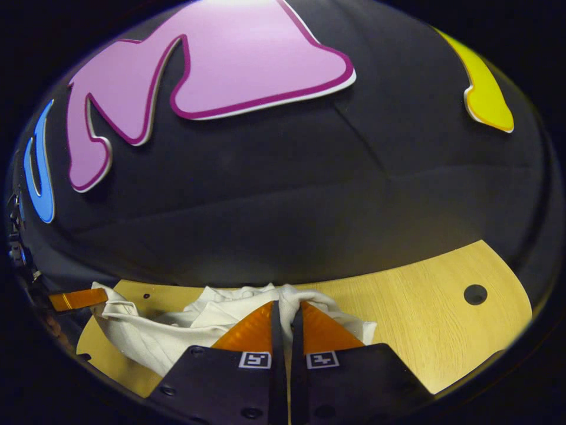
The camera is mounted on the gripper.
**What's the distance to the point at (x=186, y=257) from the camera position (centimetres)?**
Roughly 27.4 centimetres.

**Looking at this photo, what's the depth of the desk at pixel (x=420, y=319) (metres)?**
Roughly 0.186 metres.

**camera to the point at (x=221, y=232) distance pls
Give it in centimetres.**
Roughly 23.3 centimetres.

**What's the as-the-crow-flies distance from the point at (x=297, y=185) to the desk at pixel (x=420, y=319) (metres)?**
Roughly 0.291 metres.

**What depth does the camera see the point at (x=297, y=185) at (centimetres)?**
Roughly 18.9 centimetres.

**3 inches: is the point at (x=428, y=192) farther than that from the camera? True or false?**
True.

